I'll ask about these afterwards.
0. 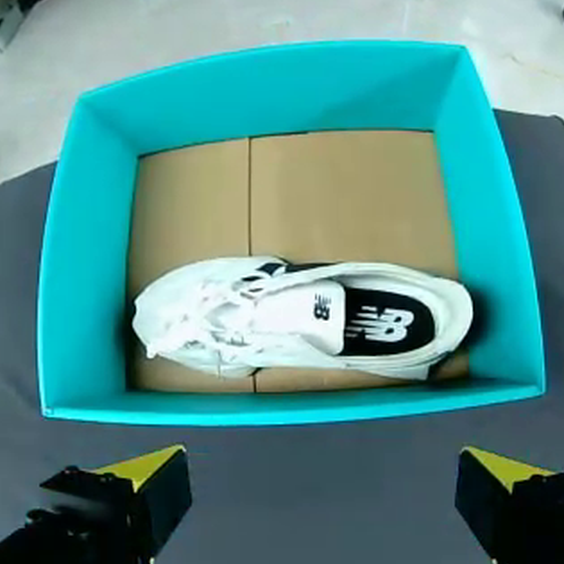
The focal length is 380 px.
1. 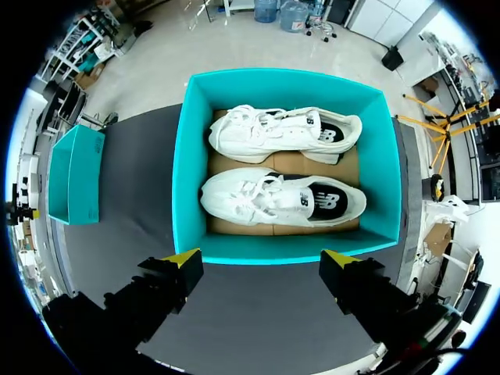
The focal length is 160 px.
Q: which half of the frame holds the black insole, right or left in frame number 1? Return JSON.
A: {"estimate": "right"}
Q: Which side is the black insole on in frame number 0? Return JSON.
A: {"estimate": "right"}
